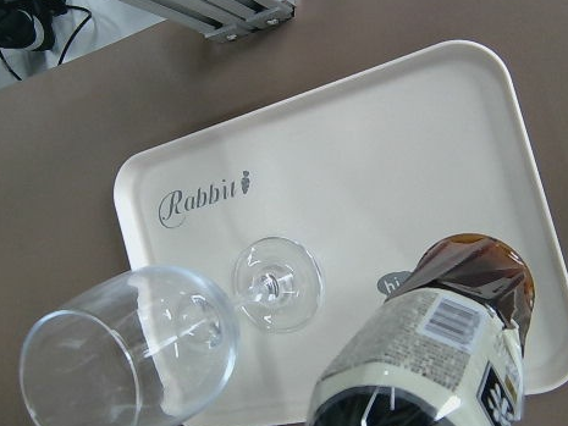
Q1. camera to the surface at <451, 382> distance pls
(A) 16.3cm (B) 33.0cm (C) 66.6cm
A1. (A)

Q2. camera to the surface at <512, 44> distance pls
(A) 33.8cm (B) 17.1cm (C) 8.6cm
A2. (A)

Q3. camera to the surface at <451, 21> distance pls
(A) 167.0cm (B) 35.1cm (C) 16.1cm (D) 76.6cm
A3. (B)

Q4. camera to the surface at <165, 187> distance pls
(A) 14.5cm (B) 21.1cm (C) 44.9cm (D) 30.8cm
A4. (C)

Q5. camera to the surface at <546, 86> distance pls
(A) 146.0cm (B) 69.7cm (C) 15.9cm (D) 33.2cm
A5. (D)

